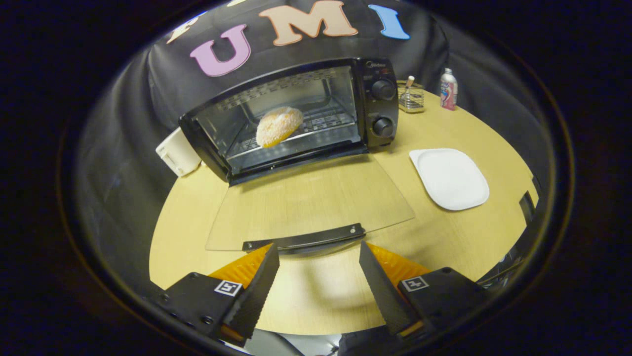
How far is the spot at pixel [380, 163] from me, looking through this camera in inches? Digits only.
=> 10.5
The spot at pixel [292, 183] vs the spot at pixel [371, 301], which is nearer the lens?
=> spot at pixel [371, 301]
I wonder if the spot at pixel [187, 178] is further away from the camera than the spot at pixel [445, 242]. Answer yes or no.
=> yes
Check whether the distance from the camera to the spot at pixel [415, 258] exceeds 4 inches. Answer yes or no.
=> yes
